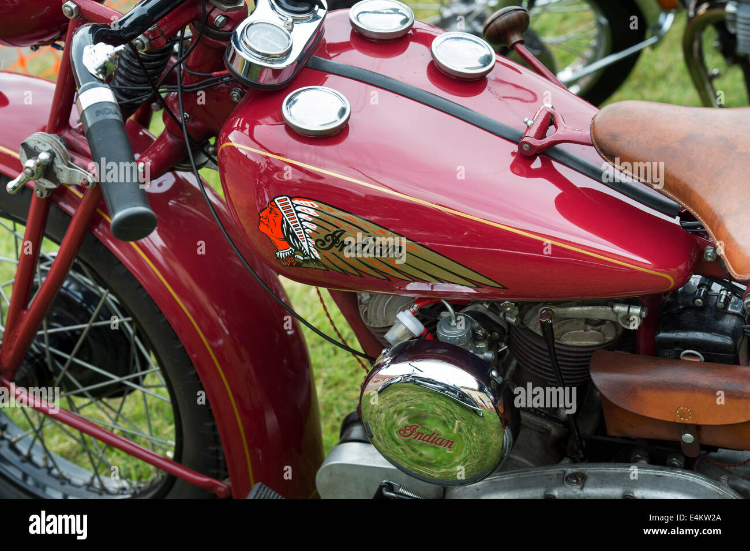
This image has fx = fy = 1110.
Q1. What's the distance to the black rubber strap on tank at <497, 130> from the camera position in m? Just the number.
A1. 1.19

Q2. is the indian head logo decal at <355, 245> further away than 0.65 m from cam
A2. Yes

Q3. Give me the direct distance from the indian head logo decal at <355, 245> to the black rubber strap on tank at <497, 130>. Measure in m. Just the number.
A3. 0.20

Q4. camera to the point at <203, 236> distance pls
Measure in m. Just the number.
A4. 1.41

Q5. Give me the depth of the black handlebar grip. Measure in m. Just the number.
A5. 1.06

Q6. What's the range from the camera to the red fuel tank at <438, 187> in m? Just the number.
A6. 1.16

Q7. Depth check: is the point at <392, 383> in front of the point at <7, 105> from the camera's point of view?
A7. Yes

